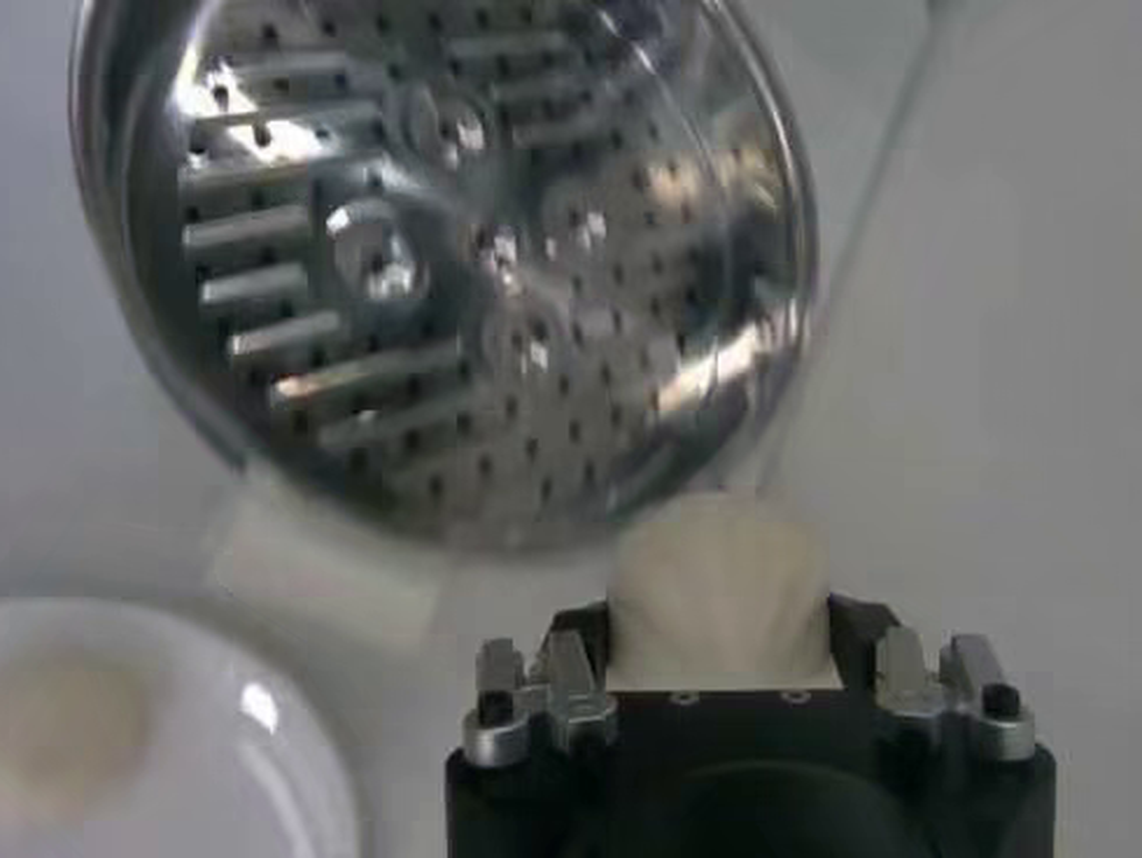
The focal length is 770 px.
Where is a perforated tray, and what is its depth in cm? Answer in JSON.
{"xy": [436, 257], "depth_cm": 35.8}
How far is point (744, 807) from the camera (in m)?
0.131
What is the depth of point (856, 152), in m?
0.707
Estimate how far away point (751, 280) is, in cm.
40.0
